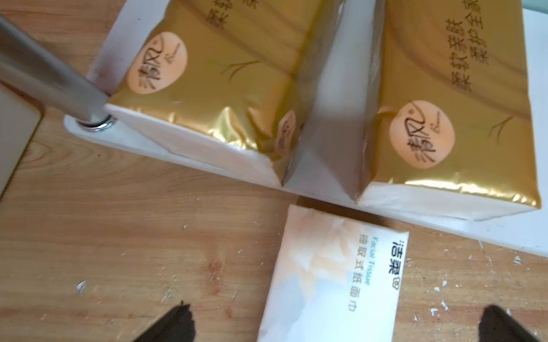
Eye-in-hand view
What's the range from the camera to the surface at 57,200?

296mm

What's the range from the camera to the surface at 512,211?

129mm

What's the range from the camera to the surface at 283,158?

167mm

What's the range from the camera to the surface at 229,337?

248mm

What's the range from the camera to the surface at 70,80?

198mm

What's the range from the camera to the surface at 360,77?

217mm

